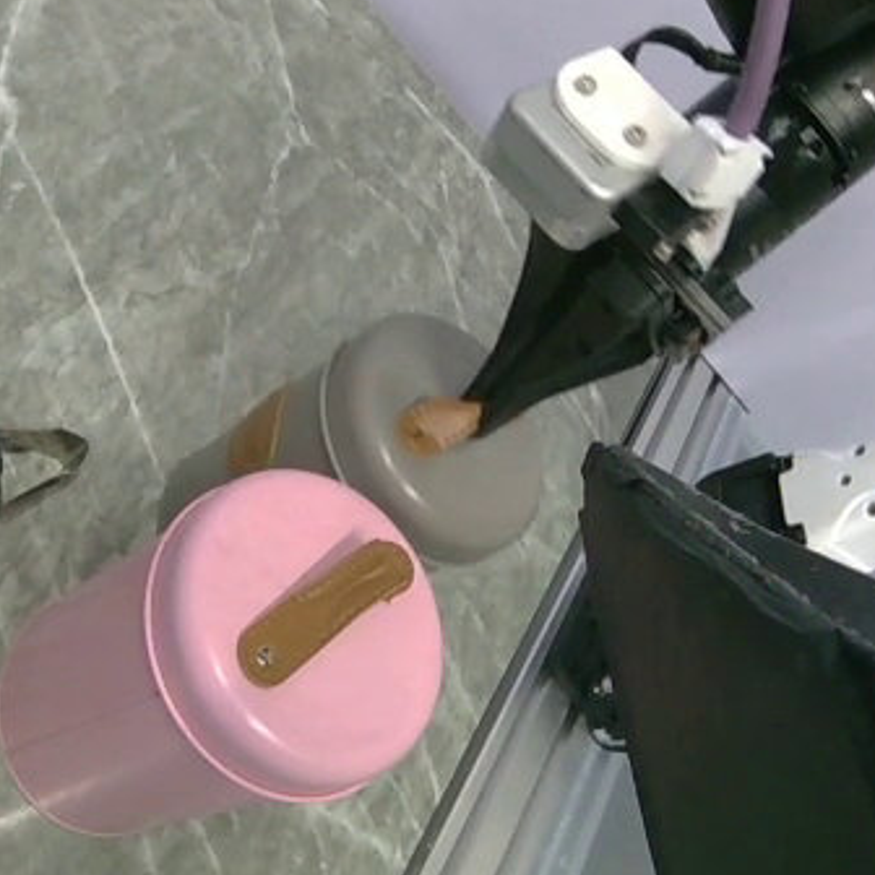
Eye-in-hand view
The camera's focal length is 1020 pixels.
<question>Say how far the tool tip is from the pink lunch box seen at column 227, row 673.</question>
<answer>7 in</answer>
